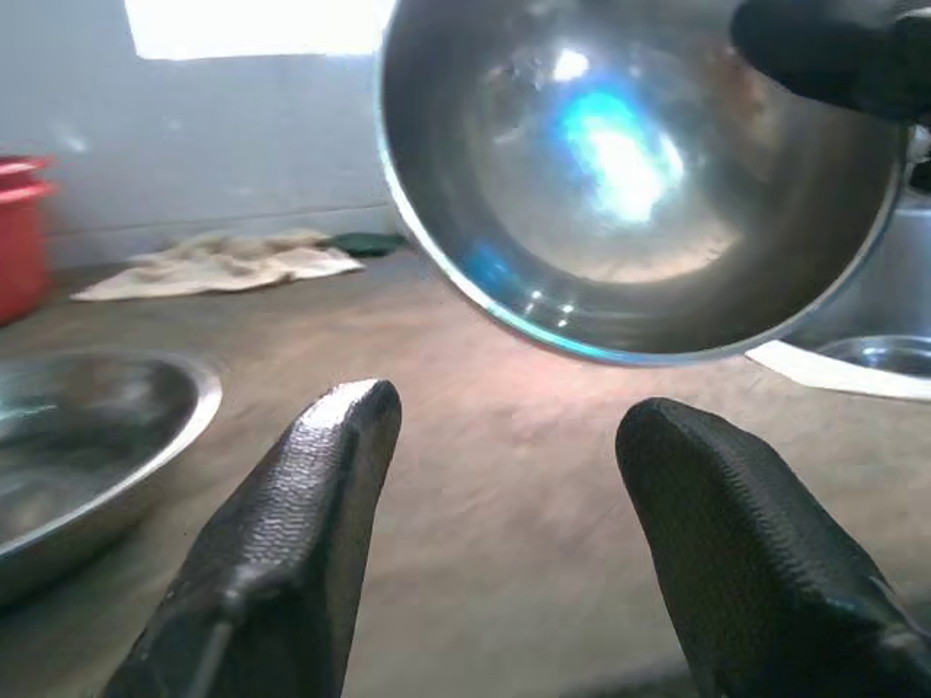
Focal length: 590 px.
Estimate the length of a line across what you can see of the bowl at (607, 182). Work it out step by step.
Physical span ≈ 14.2 cm
Edge pixels: (389, 182), (901, 182)
Span in pixels = 901 - 389 = 512 px
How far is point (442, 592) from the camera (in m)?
0.167
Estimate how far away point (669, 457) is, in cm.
8.7
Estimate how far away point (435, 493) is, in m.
0.213
